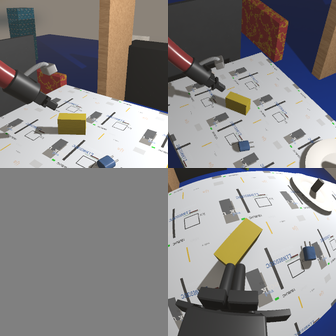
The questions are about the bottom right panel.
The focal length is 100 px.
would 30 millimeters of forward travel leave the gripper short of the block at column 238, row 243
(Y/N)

Y

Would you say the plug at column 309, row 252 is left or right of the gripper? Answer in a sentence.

For alignment with the plug at column 309, row 252, the direction of travel is right.

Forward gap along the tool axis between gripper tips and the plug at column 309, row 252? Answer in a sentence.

The approach depth from the fingertips to the plug at column 309, row 252 is about 11.6 centimeters.

